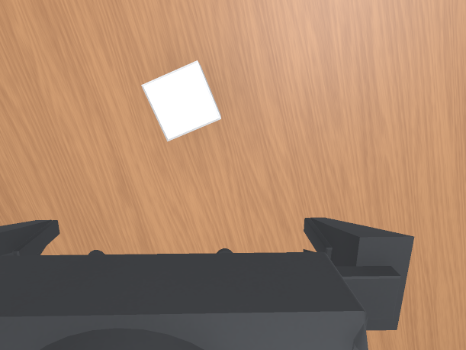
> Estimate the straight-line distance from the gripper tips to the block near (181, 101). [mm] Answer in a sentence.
The fingertips are 62 mm from the block near (181, 101).
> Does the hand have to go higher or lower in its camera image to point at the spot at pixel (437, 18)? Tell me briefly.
Looks like up.
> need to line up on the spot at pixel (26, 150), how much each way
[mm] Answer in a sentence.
Move 102 mm left and 22 mm up to align with the spot at pixel (26, 150).
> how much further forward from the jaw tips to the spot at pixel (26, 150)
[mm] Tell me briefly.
64 mm in the pointing direction.
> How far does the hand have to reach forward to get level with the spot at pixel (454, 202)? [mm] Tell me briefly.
About 63 mm.
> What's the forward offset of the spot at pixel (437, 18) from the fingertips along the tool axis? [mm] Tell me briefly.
Around 63 mm to go.
